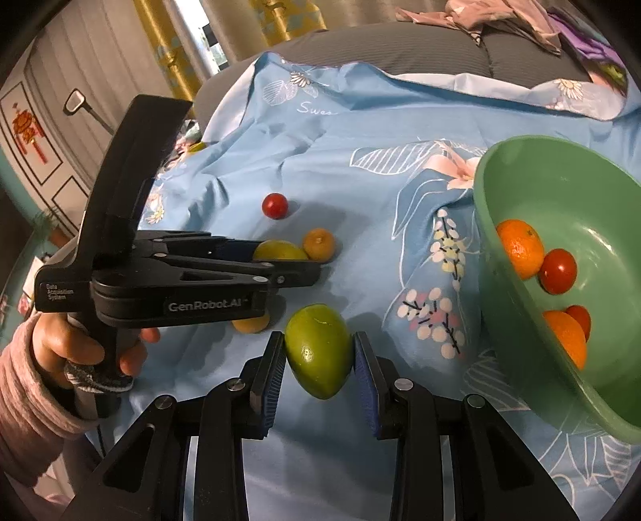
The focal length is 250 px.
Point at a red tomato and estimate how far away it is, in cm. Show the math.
Location: (275, 205)
Edge pixels: (275, 192), (275, 219)
Size in the image = 219 - 192 = 27 px
Real size ≈ 2.7 cm
Distance = focal length * real size / size in the image = 250 * 2.7 / 27 = 25.0 cm
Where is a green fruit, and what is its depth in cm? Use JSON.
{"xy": [319, 348], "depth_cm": 10.1}
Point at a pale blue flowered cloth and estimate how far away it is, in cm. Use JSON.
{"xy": [372, 156], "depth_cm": 22.3}
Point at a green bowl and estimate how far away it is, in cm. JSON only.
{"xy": [517, 188], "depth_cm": 12.7}
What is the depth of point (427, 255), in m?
0.14
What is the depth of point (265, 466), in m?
0.09
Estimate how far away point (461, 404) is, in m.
0.07
